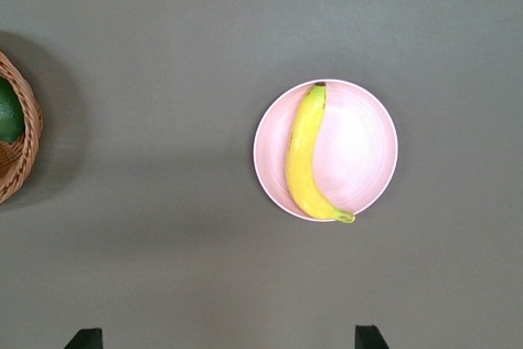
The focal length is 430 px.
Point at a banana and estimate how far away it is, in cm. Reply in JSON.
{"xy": [307, 196], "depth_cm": 58.7}
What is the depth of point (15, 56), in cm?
59.2
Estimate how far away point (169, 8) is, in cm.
57.3
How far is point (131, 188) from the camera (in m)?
0.631
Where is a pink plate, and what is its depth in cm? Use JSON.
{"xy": [356, 143], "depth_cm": 60.2}
